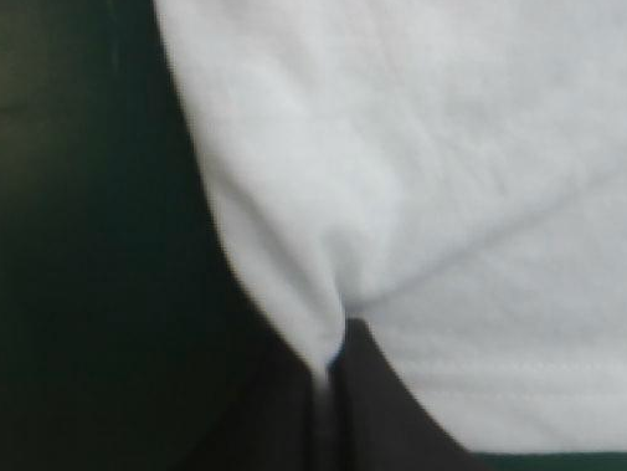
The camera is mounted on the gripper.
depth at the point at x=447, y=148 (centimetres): 10.1
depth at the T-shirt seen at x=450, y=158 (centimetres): 10.1
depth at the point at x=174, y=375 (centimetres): 11.1
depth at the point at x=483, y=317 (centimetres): 11.3
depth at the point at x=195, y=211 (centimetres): 9.8
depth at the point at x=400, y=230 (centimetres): 10.4
